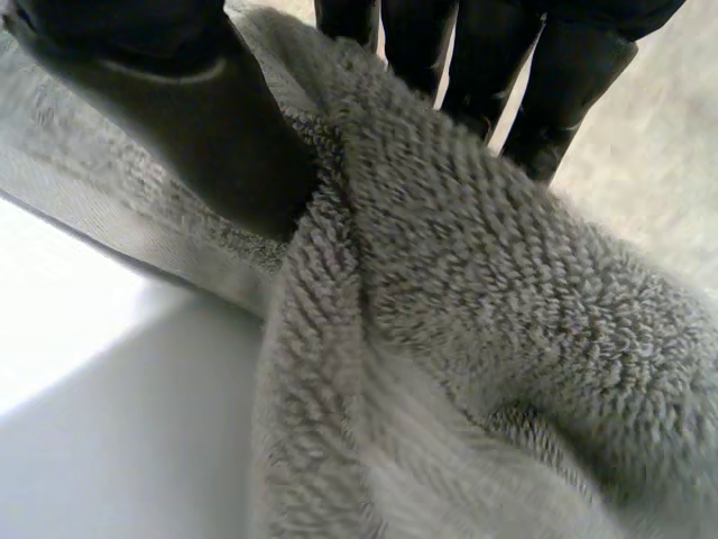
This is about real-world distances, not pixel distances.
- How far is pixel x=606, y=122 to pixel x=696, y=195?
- 11.9 cm
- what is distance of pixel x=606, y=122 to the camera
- 47.1 cm
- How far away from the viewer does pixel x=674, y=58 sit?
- 42.8 cm
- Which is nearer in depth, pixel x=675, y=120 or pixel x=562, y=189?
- Pixel x=675, y=120
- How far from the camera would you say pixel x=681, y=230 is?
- 47.2 cm
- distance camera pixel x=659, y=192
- 47.0 cm
